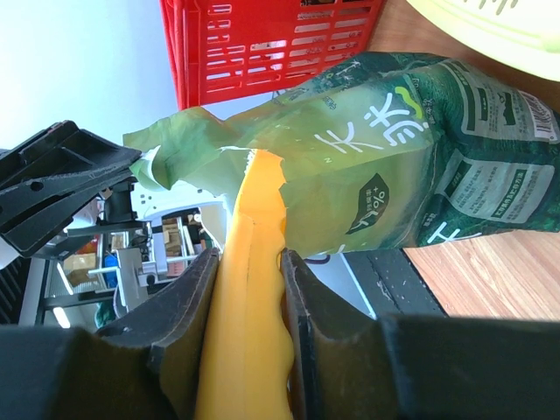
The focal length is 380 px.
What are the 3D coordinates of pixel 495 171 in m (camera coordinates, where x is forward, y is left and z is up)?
(0.227, -0.124, 0.023)

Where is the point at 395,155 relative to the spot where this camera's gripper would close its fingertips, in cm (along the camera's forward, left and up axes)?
(4.9, -7.7, 4.5)

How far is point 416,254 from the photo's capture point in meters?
0.448

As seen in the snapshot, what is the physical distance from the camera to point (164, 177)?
0.810 feet

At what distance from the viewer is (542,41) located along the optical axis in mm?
188

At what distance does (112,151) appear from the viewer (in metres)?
0.288

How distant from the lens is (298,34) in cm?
42.7

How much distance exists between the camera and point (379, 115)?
0.210m

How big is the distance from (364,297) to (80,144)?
43.5 centimetres

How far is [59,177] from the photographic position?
267mm

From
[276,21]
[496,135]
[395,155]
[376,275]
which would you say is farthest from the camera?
[376,275]

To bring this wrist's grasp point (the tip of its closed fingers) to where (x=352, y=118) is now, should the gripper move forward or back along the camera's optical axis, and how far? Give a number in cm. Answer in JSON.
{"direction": "forward", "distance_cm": 6.6}

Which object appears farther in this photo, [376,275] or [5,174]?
[376,275]

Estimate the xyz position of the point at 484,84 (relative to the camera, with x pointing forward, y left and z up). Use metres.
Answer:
(0.235, -0.122, 0.076)

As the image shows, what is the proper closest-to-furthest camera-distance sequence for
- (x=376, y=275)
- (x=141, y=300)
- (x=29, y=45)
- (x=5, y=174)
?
(x=5, y=174), (x=376, y=275), (x=29, y=45), (x=141, y=300)

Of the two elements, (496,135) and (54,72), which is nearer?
(496,135)

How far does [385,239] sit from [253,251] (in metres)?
0.127

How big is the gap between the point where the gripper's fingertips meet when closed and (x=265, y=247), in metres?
0.023

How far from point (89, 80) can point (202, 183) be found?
0.641 metres

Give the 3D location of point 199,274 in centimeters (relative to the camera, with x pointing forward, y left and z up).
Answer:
(10.7, 2.3, -1.9)

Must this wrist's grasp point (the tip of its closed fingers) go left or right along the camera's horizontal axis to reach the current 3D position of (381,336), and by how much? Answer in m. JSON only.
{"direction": "right", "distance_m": 0.029}

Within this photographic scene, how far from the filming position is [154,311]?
80mm

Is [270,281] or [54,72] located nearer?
[270,281]

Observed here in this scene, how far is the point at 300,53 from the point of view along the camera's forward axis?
450mm

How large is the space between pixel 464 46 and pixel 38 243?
40.6cm

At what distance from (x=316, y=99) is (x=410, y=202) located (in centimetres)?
8.4

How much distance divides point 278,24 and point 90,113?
20.94 inches
